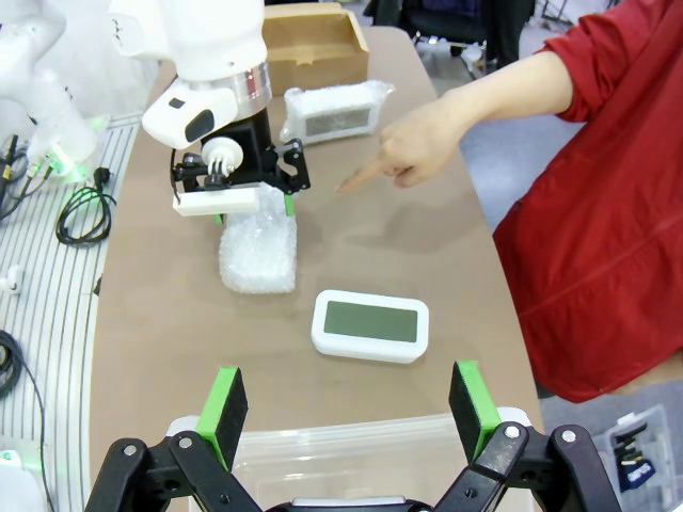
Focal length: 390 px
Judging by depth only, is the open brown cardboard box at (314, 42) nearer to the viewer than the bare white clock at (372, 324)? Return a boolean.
False
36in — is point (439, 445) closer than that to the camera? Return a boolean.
True
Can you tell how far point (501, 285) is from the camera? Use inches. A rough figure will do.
About 21in.
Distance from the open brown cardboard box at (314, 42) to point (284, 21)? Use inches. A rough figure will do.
About 3in.
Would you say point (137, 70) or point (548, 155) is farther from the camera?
Point (548, 155).
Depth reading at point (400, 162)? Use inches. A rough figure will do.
About 17in.
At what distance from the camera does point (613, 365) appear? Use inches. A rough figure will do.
About 18in.
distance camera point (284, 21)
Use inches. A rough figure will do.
About 29in.
